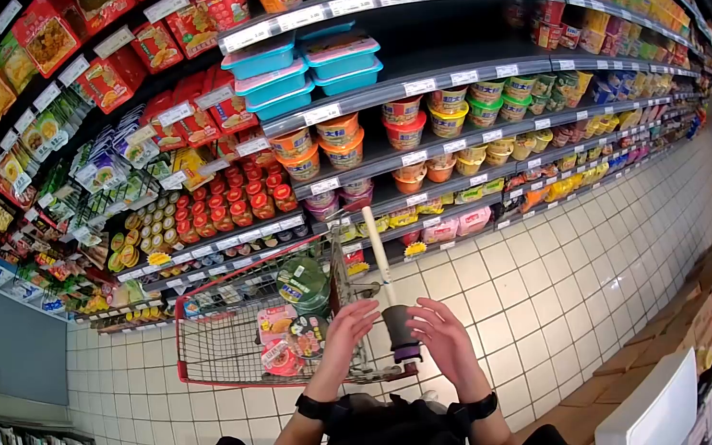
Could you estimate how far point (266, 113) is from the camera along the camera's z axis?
712mm

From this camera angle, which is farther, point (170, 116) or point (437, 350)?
point (170, 116)

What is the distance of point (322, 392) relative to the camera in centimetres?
45.2

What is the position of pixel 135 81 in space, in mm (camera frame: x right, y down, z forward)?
(-618, -418, 610)

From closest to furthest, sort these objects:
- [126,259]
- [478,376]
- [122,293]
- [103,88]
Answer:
1. [478,376]
2. [103,88]
3. [126,259]
4. [122,293]

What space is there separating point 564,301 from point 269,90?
6.895ft

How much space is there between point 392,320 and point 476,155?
81.1 cm

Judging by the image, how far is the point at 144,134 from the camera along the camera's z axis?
0.632 meters

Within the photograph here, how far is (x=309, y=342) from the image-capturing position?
31.39 inches

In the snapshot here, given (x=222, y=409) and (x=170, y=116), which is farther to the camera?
(x=222, y=409)

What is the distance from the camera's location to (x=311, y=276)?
902mm

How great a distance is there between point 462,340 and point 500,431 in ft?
0.662

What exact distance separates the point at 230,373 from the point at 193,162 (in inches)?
36.38

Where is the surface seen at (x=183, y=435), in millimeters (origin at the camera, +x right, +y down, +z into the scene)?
(-1060, 1408, 1320)

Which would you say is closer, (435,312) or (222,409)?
(435,312)

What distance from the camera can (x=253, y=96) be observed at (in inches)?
25.44

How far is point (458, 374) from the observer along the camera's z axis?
42.9 centimetres

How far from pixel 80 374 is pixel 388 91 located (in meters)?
3.020

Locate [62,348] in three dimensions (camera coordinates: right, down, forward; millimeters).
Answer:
(-2699, 1220, 1550)

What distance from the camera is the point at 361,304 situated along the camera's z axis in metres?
0.559

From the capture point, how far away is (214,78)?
2.152ft

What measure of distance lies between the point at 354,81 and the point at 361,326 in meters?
0.588

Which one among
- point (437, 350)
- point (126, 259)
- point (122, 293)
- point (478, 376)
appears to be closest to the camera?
point (478, 376)
